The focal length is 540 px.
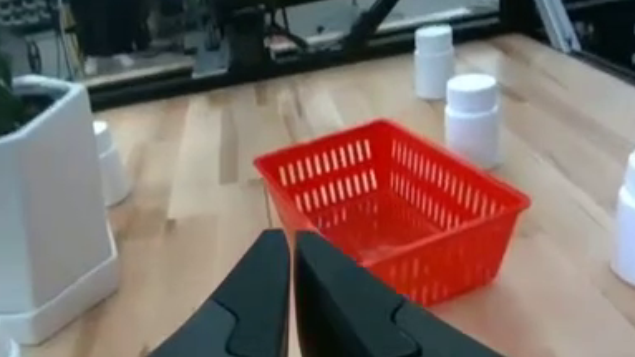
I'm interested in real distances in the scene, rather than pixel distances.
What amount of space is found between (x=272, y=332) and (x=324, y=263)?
0.083 feet

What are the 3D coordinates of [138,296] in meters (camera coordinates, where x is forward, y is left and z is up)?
(0.370, 0.127, -0.084)

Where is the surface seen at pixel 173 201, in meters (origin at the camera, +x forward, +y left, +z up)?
(0.477, 0.132, -0.021)

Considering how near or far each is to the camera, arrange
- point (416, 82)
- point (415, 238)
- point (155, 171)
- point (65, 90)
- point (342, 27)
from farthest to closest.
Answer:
point (342, 27)
point (416, 82)
point (155, 171)
point (415, 238)
point (65, 90)

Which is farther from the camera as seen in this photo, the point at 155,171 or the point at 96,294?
the point at 155,171

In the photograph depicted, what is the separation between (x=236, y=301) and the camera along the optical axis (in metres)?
0.07

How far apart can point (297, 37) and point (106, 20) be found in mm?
486

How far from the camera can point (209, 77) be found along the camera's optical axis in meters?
0.71

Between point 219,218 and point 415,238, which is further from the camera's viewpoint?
point 219,218

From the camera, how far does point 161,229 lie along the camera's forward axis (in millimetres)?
439

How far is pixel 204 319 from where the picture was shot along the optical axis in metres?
0.07

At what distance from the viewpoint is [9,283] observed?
30.5 centimetres

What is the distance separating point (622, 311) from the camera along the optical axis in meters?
0.32

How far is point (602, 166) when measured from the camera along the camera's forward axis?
0.45 metres

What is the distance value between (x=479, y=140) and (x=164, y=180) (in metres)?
0.29

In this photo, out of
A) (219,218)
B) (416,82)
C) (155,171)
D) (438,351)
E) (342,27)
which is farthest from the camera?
(342,27)

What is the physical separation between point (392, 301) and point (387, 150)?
337 millimetres

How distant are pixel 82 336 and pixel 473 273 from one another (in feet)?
0.82

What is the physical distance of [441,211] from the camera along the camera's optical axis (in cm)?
37.1

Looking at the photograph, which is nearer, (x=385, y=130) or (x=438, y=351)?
(x=438, y=351)

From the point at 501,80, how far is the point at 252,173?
30.2cm

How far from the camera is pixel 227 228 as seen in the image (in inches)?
16.91

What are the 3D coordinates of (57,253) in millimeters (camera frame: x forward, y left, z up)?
(323, 165, -48)
